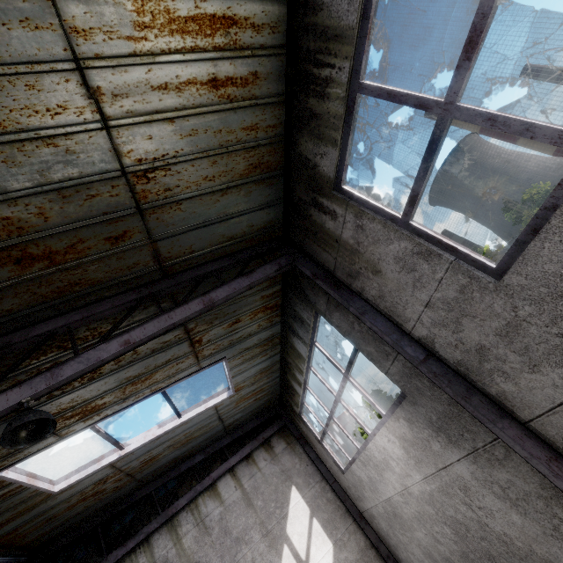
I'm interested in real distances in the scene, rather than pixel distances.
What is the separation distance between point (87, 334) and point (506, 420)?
5.46 m

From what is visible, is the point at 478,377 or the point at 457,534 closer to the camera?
the point at 478,377

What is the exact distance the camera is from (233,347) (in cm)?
660

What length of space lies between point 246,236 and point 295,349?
3507 millimetres

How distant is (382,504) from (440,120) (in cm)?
816

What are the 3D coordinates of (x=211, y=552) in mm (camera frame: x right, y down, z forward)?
(-1964, 7597, 7906)

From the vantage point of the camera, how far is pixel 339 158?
3.39 metres

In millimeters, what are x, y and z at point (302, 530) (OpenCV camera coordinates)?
(606, 7290, 8258)

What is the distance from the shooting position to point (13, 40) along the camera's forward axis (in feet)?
7.22

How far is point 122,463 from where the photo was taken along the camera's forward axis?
7195mm

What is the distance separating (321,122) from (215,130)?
4.16ft

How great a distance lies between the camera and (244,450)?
953 centimetres

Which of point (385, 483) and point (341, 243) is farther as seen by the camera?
point (385, 483)

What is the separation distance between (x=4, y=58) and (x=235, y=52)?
1.99 meters

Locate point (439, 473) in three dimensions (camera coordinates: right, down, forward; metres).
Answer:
(2.48, 3.01, 4.41)

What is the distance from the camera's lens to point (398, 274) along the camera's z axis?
3.36 meters

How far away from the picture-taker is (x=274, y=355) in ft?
26.1

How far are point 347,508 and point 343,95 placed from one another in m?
10.5

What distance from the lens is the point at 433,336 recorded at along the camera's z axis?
334 cm

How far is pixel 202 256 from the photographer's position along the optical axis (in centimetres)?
447

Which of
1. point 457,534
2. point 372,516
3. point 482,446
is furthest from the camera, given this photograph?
point 372,516

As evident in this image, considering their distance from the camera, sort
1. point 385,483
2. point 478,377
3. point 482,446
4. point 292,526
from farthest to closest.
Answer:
point 292,526 → point 385,483 → point 482,446 → point 478,377

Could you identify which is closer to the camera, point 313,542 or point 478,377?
point 478,377
